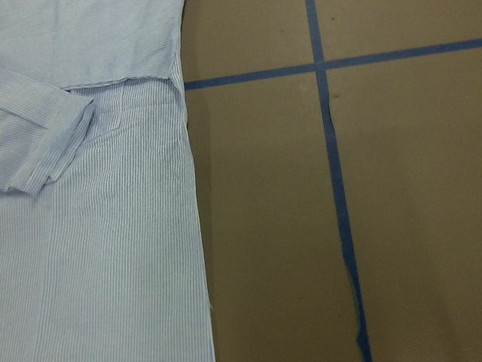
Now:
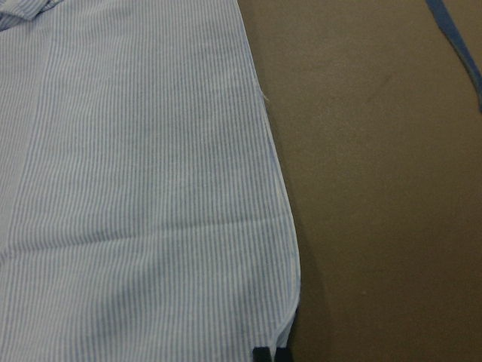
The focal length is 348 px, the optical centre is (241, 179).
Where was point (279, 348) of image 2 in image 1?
out of view
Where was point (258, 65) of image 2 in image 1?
[209, 269]
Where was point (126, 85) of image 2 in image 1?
[110, 271]
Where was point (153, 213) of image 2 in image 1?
out of view
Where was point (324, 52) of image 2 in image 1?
[257, 264]
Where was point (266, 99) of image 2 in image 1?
[211, 303]
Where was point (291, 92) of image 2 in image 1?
[230, 299]
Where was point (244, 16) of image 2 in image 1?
[202, 216]
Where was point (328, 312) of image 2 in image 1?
out of view
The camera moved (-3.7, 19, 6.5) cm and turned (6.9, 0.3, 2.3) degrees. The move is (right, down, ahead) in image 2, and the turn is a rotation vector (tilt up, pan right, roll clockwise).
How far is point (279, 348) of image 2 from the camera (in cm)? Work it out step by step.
In image 1: out of view, so can't triangulate
Estimated depth ≈ 15.4 cm
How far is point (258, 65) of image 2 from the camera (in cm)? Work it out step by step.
In image 1: (209, 269)
Lens distortion: small
Without the rotation = (209, 269) rotated by (-6.9, -0.3, -2.3) degrees = (210, 317)
Disparity in y = 317 - 65 = 252 px
Pixels from centre = 317 - 179 = 138 px
Depth = (focal length × move down - pixels from centre × move ahead) / disparity = (348 × 19 - 138 × 6.5) / 252 = (6612 - 897) / 252 = 5715 / 252 = 22.7 cm
